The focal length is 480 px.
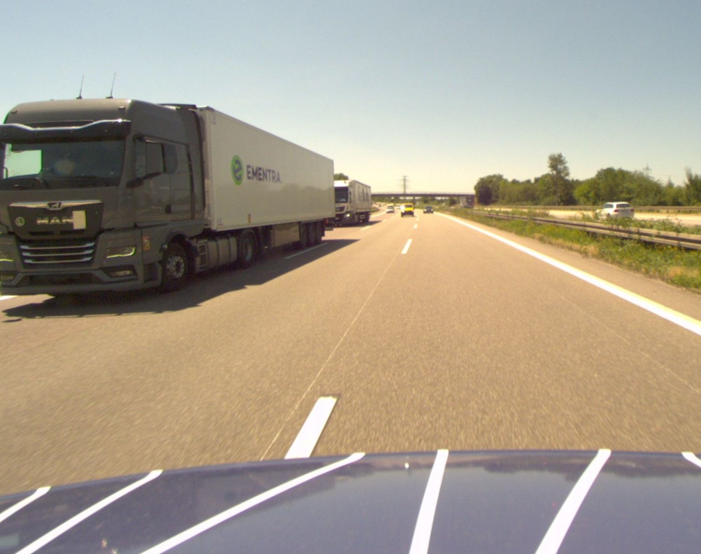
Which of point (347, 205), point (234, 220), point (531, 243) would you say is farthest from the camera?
point (347, 205)

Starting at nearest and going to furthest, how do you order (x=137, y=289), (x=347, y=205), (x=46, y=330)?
(x=46, y=330), (x=137, y=289), (x=347, y=205)

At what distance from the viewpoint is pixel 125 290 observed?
30.6ft

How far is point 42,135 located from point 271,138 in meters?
7.08

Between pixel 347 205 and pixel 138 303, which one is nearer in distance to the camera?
pixel 138 303

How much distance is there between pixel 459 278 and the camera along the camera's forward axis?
10.6 metres

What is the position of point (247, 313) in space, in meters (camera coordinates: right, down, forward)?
(-1.60, 0.55, 8.51)

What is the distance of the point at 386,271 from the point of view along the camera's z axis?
12380 millimetres

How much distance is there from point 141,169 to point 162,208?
0.82m

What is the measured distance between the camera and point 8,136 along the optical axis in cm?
940

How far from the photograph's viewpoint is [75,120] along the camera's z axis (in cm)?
932

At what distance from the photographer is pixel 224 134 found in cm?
1221

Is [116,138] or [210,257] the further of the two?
[210,257]

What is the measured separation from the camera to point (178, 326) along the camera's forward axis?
796 centimetres

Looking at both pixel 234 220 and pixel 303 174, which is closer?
pixel 234 220

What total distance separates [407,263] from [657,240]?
21.4 feet

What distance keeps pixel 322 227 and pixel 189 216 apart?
463 inches

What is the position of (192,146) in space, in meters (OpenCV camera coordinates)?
(-3.33, -2.88, 10.98)

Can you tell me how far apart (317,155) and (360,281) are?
1154 cm

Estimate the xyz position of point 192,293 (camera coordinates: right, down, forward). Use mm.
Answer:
(-3142, 271, 10933)

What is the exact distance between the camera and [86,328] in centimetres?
829

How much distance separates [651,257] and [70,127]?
1237cm

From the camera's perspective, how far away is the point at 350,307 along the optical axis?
8252mm
